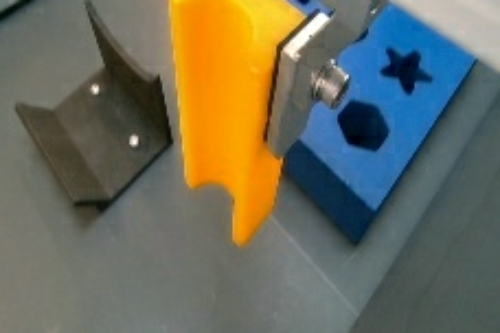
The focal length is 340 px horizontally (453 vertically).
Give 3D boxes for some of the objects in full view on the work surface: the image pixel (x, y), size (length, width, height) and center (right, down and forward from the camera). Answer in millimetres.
1. black plastic bracket: [115, 125], [119, 104, 60], [-156, -40, 324] mm

